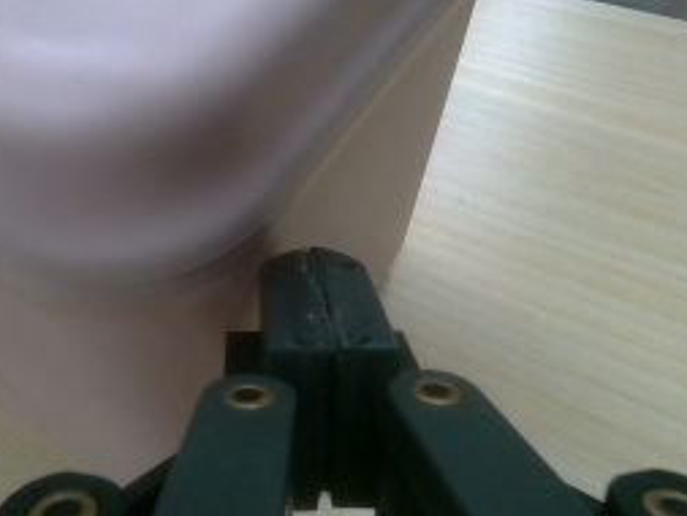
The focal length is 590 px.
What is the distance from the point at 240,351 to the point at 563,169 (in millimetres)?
249

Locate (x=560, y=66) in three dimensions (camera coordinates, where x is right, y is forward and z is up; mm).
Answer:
(122, 359, 109)

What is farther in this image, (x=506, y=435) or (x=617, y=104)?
(x=617, y=104)

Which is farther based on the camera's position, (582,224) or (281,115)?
(582,224)

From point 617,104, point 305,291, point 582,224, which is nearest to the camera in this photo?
point 305,291

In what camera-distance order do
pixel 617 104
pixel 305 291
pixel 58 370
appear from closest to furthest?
pixel 305 291 < pixel 58 370 < pixel 617 104

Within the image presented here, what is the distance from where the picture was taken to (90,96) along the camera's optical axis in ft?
0.213

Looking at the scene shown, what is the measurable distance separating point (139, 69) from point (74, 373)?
0.243 ft

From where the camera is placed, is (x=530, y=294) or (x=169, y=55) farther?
(x=530, y=294)

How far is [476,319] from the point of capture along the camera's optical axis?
23.5 cm

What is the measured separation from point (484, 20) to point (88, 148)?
370 millimetres

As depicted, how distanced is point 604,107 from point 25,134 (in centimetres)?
32.7

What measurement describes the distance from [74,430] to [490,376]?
0.464 feet

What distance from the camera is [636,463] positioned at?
20.5 centimetres

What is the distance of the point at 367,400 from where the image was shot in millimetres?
79

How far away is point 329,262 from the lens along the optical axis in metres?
0.105

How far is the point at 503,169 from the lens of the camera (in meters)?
0.294

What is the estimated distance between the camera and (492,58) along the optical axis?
0.360 meters

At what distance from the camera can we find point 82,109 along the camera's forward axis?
0.212 ft

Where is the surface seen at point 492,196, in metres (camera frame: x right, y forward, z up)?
(0.066, 0.281, 0.028)

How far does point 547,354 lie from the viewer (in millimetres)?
228

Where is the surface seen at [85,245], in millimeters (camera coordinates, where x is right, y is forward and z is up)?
(-33, 71, 2)

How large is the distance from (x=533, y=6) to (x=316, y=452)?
39.7cm
